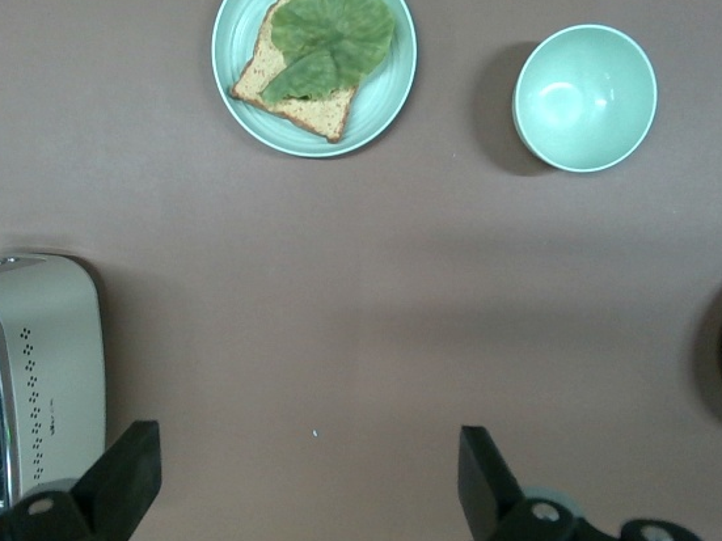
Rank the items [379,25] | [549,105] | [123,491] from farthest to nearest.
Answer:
[549,105] > [379,25] > [123,491]

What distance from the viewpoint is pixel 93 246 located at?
0.523m

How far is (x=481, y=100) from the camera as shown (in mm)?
525

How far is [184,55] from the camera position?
0.500 m

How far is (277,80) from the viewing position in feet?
1.552

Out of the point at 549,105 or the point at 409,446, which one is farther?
the point at 409,446

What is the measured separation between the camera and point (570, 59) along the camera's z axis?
0.502 metres

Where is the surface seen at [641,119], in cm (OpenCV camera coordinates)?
(26.8, -14.4, 48.9)

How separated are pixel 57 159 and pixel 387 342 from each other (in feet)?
1.300

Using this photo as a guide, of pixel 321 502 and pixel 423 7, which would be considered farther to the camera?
pixel 321 502

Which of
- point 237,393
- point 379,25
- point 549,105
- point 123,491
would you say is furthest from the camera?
point 237,393

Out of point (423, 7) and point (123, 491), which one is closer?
point (123, 491)

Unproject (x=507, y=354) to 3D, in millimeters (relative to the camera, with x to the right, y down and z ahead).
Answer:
(161, 92, 568)

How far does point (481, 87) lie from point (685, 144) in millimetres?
228

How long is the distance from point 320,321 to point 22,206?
33.4cm

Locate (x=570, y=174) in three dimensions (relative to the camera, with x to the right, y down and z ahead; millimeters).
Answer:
(222, -101, 542)

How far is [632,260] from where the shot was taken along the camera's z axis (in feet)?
1.839

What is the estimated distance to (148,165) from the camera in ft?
1.688

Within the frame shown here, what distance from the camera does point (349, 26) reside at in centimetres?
47.9

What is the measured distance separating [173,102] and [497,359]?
17.29 inches

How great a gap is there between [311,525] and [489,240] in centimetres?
38.1

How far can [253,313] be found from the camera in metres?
0.544

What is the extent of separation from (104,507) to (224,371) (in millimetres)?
447
